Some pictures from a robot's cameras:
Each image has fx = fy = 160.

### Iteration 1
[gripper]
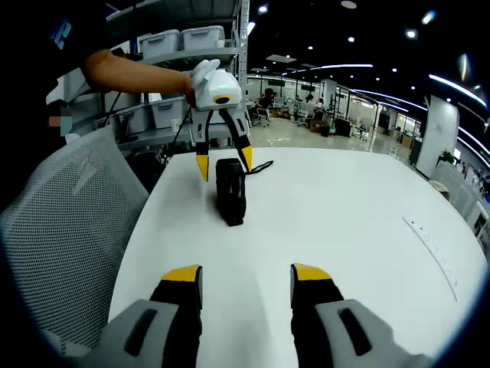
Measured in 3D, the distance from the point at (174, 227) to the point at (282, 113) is 5901 mm.

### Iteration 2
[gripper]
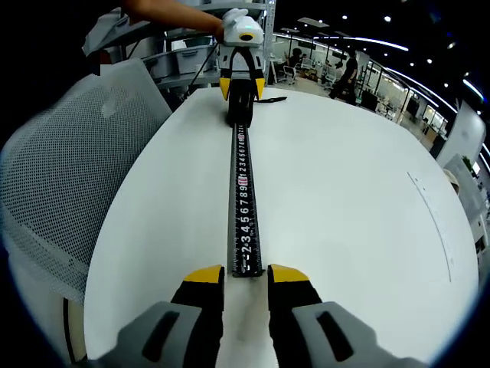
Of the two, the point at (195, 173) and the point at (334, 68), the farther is the point at (334, 68).
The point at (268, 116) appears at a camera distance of 330 mm.

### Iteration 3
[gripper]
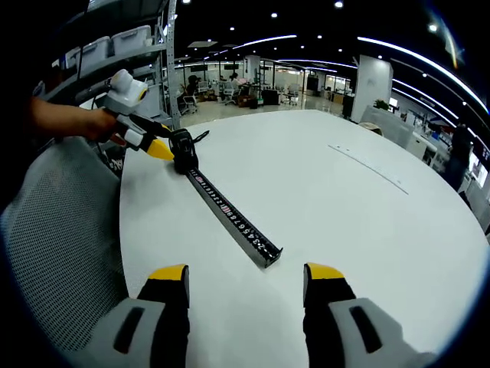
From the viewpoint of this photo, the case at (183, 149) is 302 mm away.
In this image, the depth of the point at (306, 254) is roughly 186 mm.
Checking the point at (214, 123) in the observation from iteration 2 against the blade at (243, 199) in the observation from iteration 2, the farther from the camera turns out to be the point at (214, 123) in the observation from iteration 2.
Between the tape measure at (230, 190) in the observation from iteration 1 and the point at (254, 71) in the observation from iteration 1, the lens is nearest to the tape measure at (230, 190) in the observation from iteration 1.
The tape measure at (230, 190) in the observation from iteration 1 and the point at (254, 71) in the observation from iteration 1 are 6562 mm apart.
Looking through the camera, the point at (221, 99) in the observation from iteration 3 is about 4775 mm away.
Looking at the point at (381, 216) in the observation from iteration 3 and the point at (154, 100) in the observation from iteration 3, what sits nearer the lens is the point at (381, 216) in the observation from iteration 3.
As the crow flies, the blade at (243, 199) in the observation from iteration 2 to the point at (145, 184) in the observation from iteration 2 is 136 mm.
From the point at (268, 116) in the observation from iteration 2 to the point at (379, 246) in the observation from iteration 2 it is 320 mm.
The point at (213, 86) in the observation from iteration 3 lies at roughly 4959 mm from the camera.
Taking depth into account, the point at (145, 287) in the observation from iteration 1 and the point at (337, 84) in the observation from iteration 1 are 7046 mm apart.
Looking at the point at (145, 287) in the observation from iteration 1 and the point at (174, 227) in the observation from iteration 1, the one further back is the point at (174, 227) in the observation from iteration 1.
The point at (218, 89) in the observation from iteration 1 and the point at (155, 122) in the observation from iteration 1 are 1159 mm apart.
